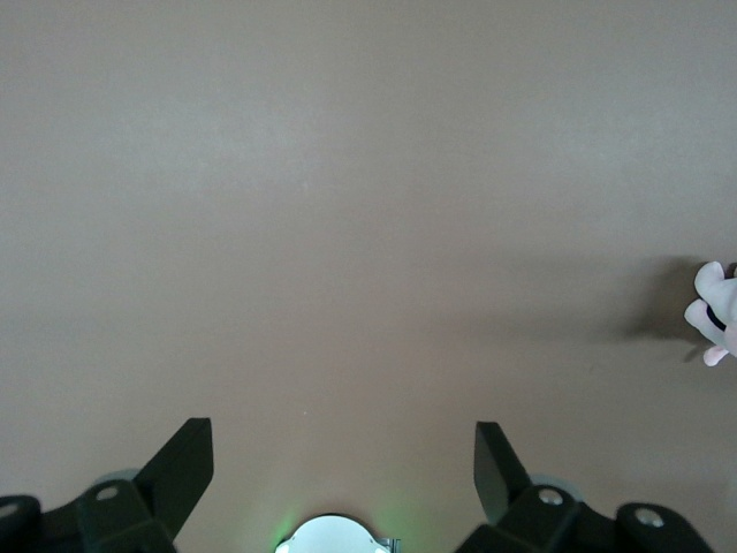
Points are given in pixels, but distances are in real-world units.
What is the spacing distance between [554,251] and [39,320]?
29.40 inches

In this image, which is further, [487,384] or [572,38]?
[487,384]

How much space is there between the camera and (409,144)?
1.910ft

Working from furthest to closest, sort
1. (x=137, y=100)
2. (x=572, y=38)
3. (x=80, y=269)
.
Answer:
1. (x=80, y=269)
2. (x=137, y=100)
3. (x=572, y=38)

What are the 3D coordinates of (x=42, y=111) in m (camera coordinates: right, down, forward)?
(-0.442, -0.228, 0.593)

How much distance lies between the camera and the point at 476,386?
2.115ft

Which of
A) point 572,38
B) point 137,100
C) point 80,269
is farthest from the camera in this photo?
point 80,269

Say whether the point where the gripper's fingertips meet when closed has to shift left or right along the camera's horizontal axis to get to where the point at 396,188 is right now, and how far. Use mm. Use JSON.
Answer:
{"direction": "right", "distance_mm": 43}

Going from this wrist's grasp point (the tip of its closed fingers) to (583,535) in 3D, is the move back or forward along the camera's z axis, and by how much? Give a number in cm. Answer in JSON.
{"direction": "back", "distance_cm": 6.6}

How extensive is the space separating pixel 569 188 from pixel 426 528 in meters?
0.549

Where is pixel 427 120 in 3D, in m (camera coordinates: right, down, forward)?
(0.072, -0.208, 0.575)

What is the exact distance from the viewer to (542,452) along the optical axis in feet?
2.168

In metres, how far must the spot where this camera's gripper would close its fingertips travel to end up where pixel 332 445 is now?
0.544

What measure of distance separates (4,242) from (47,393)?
0.233 meters

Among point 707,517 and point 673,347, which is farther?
point 707,517

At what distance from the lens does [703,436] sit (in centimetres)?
64.5

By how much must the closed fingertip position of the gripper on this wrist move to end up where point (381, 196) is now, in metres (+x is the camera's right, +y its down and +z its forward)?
(0.023, -0.176, 0.433)

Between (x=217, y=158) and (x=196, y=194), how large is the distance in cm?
5.7

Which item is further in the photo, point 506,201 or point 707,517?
point 707,517

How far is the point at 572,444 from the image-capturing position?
65.6cm

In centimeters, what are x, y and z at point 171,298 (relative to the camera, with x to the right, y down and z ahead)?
(-28.8, 2.5, 63.8)

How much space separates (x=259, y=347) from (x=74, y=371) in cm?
29.0

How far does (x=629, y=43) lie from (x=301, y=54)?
41.0 centimetres

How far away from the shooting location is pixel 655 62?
21.69 inches

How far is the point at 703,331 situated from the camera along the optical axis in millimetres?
595

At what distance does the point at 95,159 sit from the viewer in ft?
1.979

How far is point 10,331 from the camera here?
2.163ft
